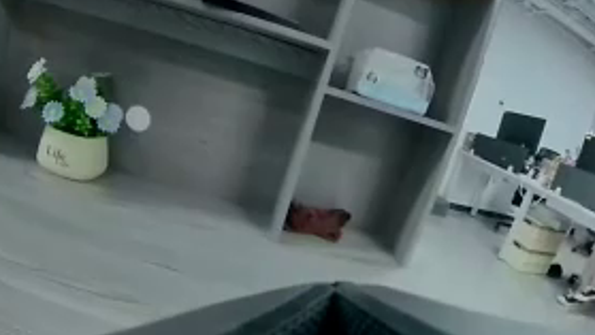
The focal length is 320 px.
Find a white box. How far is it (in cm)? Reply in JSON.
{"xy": [391, 80], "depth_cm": 52.3}
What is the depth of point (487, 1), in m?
0.518
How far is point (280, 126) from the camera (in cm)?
58.7
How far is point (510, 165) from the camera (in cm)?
276.9
